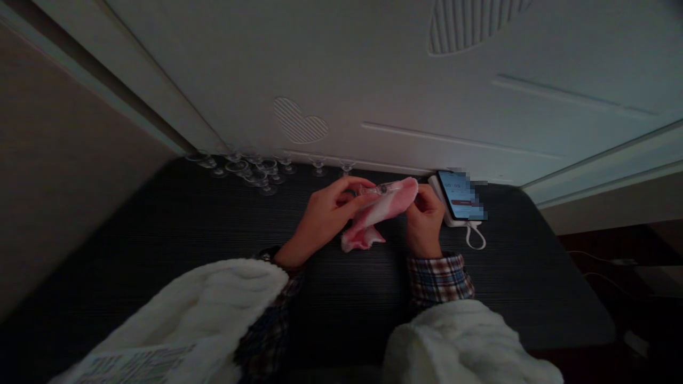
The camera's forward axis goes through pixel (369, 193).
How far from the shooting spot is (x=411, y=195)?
0.209m

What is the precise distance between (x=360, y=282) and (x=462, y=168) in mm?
353

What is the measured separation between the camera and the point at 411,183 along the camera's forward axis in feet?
0.709

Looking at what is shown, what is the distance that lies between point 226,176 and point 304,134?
182 millimetres

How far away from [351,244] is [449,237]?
0.202 meters

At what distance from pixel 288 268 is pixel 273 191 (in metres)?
0.191

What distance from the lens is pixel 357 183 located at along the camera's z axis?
0.214 meters

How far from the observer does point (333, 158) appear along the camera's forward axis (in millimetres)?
310

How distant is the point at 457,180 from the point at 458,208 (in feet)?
0.289

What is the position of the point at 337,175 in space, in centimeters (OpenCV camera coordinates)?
(-6.8, -4.9, 35.6)

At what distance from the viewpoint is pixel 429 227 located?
22.0 cm

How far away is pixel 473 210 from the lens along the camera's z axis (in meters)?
0.318

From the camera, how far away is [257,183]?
27.5 cm

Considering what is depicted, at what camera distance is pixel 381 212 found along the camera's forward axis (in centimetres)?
22.1

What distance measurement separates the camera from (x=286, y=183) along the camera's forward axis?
0.323 meters

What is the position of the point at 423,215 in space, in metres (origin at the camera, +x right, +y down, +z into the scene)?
(0.069, 0.039, 0.219)

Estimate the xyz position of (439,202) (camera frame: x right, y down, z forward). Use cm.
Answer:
(9.3, 1.7, 22.7)
